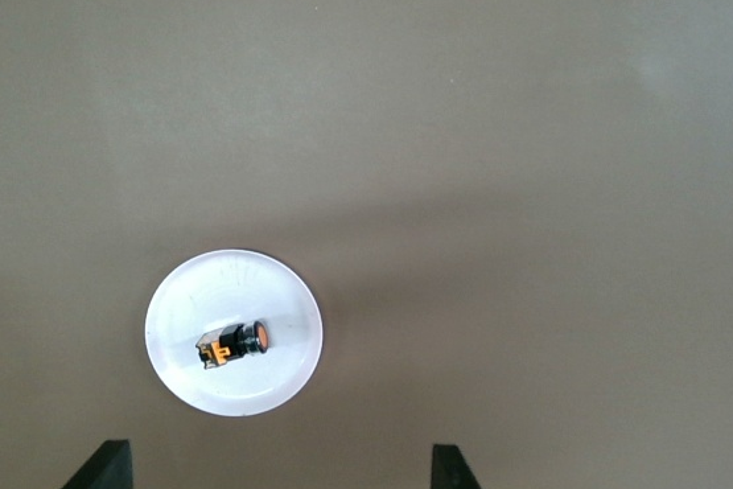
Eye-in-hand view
**What's the overall length of the switch at pixel x=234, y=342? I need it in inches. Leave out the unit.**
3

**0.5in: is the switch at pixel x=234, y=342 wider than that?**
yes

